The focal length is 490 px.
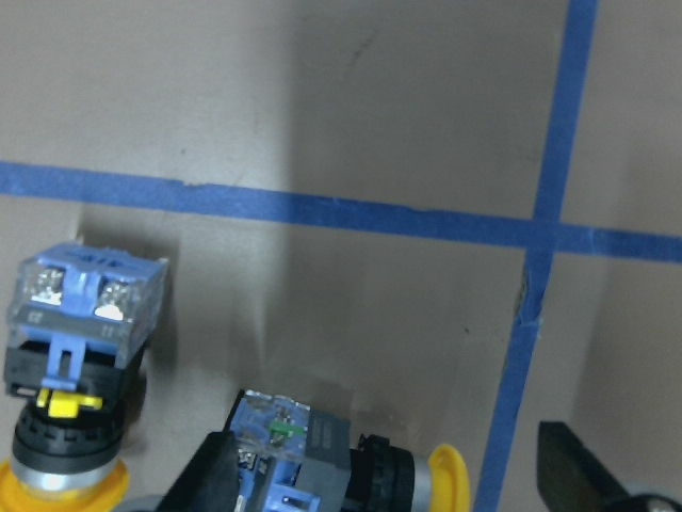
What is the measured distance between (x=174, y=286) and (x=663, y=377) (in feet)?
0.607

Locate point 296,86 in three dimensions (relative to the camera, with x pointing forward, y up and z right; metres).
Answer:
(0.152, 0.053, -0.015)

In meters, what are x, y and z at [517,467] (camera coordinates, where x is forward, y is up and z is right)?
(0.192, -0.082, 0.068)

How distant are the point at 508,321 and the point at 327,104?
0.099m

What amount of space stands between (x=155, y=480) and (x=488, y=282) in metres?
0.138

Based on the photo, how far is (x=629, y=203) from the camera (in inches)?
6.82

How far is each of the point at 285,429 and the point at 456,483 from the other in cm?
5.6

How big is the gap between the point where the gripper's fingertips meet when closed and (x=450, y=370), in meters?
0.037

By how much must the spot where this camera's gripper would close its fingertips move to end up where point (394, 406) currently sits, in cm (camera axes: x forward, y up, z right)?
(2.0, 0.3, 0.6)

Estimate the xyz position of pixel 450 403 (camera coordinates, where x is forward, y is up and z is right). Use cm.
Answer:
(18.3, -5.4, 3.9)

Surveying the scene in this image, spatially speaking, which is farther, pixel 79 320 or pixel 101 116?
pixel 101 116

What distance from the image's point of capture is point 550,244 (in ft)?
0.568

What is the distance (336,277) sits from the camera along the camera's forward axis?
0.548ft

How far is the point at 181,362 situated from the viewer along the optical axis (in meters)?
0.167

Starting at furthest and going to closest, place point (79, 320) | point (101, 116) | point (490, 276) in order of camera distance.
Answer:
point (490, 276), point (101, 116), point (79, 320)

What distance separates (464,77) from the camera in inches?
6.19

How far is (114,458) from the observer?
0.486ft

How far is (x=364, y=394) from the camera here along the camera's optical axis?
7.01 inches

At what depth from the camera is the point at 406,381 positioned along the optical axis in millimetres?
179

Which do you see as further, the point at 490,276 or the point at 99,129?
the point at 490,276

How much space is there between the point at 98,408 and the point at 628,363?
0.182 meters

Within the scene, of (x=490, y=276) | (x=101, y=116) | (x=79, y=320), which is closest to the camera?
(x=79, y=320)

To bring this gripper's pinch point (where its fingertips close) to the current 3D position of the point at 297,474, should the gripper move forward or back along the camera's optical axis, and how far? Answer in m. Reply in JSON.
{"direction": "back", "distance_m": 0.021}

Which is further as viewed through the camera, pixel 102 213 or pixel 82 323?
pixel 102 213

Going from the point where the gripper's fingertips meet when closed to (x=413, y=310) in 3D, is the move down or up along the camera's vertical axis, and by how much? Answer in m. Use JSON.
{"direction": "up", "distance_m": 0.039}

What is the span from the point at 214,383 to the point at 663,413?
0.568ft

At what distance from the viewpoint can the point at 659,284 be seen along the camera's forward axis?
182mm
